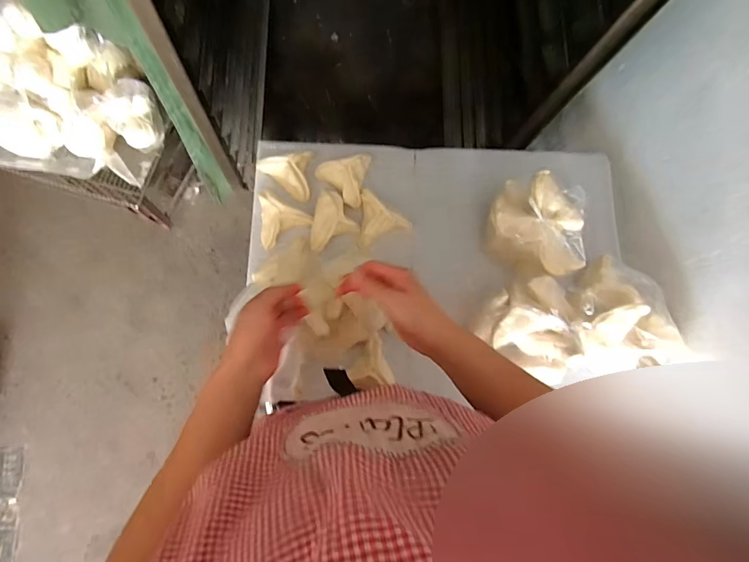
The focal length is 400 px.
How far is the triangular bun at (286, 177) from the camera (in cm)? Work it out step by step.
Edges: (256, 164), (307, 164)
Actual size ~ 9.8 cm
Size in the image = 307 - 256 = 51 px
Depth = focal length * actual size / size in the image = 400 * 9.8 / 51 = 76.9 cm
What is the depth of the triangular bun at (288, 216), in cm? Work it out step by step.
Edges: (266, 190), (266, 250)
Actual size ~ 11.0 cm
Size in the image = 250 - 190 = 60 px
Depth = focal length * actual size / size in the image = 400 * 11.0 / 60 = 73.3 cm
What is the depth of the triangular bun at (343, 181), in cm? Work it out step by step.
Edges: (315, 171), (367, 171)
Actual size ~ 9.8 cm
Size in the image = 367 - 315 = 52 px
Depth = focal length * actual size / size in the image = 400 * 9.8 / 52 = 75.4 cm
